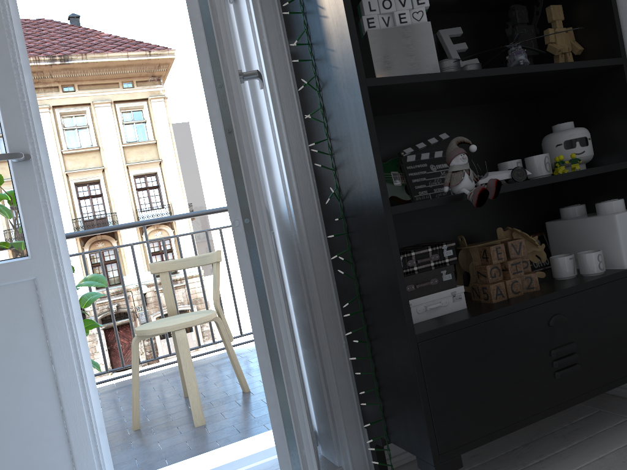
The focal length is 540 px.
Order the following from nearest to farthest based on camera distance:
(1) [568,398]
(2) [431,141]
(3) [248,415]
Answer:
(1) [568,398]
(2) [431,141]
(3) [248,415]

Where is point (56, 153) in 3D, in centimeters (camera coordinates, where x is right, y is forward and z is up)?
(-1030, 2177, 343)

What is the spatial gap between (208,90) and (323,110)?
0.41m

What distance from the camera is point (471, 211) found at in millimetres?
1762

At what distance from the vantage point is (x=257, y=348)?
111 centimetres

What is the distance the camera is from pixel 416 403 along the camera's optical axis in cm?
128

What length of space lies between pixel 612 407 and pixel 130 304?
74.0 ft

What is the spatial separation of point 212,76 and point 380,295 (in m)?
0.65

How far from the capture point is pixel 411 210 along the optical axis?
4.19ft

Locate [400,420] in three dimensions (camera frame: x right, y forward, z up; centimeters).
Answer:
(22, 137, -46)

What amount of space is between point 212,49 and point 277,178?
56 cm

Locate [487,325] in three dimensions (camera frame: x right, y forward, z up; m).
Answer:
(0.43, 1.34, -0.21)

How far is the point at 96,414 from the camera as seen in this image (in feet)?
4.93

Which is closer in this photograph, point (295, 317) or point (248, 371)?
point (295, 317)

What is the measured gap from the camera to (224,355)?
3652 millimetres

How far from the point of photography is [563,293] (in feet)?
4.75

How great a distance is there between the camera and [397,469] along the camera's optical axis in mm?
1623

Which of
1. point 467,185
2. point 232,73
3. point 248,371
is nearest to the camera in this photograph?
point 232,73

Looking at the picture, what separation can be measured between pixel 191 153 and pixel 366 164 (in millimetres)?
44736

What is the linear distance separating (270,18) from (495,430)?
1262 mm

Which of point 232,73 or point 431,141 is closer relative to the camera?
point 232,73

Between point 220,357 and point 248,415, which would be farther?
point 220,357

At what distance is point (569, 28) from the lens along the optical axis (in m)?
1.70
